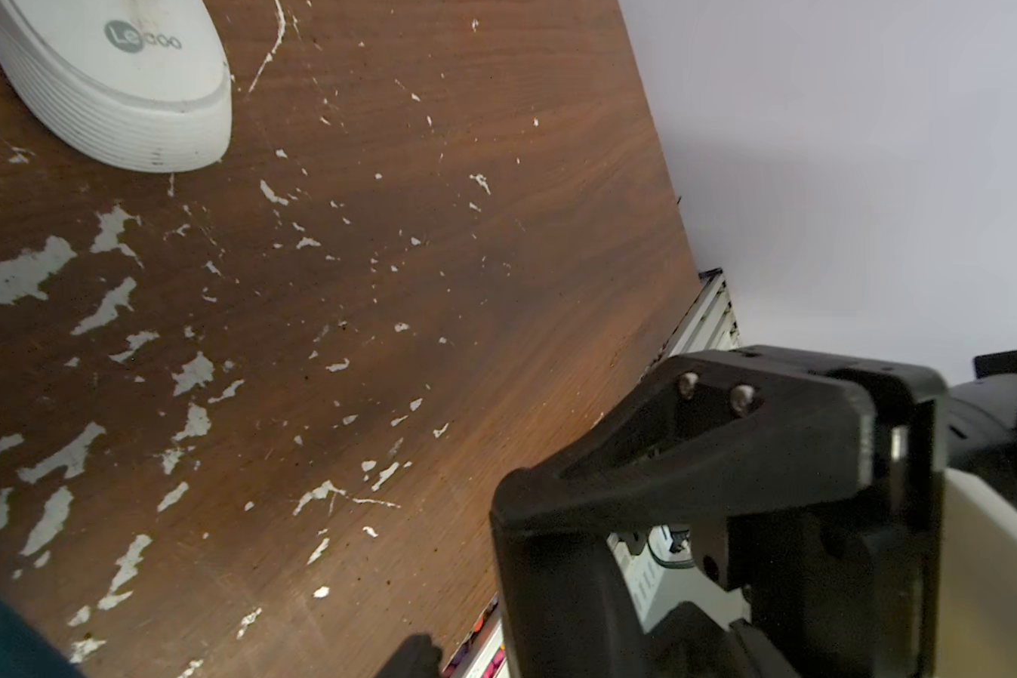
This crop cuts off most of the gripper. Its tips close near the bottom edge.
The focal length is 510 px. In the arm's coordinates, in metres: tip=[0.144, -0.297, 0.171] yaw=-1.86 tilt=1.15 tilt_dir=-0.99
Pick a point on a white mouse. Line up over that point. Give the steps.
White mouse: pixel (95, 22)
Going straight down, the gripper lands at: (210, 603)
Gap right in the image ≈ -0.073 m
Gap up in the image ≈ 0.158 m
Image right, in the arm's axes = (cos(yaw), sin(yaw)) = (cos(-1.86), sin(-1.86)) = (-0.285, -0.958)
Image up, in the arm's axes = (-sin(yaw), cos(yaw)) = (0.958, -0.285)
Move = gap right × image right + gap up × image up = -0.073 × (-0.285, -0.958) + 0.158 × (0.958, -0.285) = (0.172, 0.025) m
New position = tip + move = (0.144, -0.297) + (0.172, 0.025) = (0.316, -0.272) m
Length of the move = √(0.172² + 0.025²) = 0.174 m
Already lined up (within 0.02 m)? 0.174 ≥ 0.02, so no
